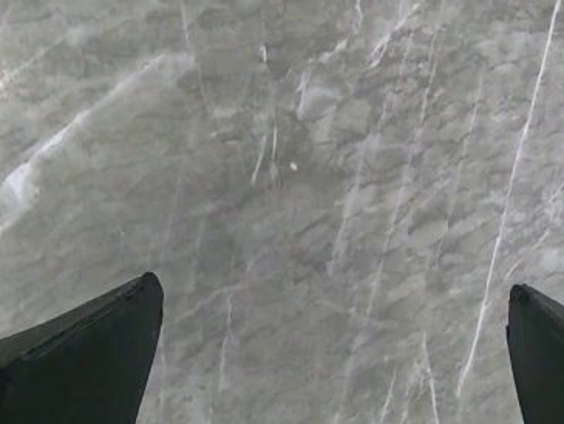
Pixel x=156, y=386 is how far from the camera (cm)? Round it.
29
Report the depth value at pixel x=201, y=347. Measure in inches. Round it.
12
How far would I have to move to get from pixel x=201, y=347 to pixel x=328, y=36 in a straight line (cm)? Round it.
17
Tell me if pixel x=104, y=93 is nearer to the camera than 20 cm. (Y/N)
N
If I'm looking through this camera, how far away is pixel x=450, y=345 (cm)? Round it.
35
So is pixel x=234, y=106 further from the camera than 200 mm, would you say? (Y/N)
Y
